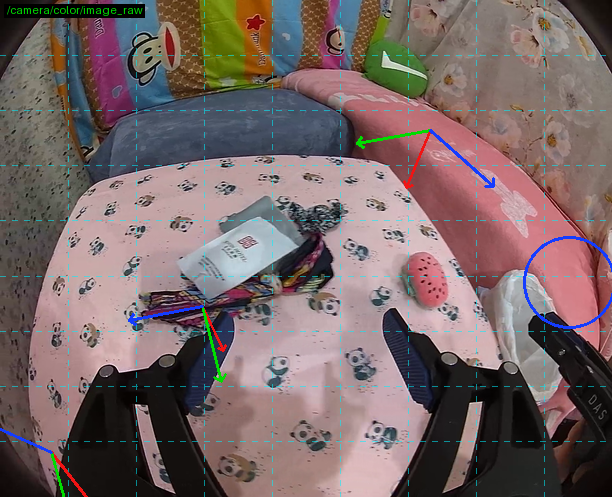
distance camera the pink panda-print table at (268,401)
18.1 cm
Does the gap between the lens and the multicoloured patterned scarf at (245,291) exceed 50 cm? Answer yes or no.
no
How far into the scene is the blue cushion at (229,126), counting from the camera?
51.8 cm
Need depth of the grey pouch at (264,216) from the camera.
27.9 cm
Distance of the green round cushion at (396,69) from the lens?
85.6 cm
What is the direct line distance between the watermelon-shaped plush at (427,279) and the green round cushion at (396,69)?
114.5 cm
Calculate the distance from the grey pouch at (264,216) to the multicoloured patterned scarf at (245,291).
10.0 cm
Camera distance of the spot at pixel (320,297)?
25.9 cm
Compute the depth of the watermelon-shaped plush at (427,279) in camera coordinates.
25.6 cm
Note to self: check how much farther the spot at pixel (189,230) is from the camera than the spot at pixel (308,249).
4.8 cm
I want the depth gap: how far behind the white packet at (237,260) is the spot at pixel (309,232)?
8.3 cm
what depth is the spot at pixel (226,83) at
69.1 cm
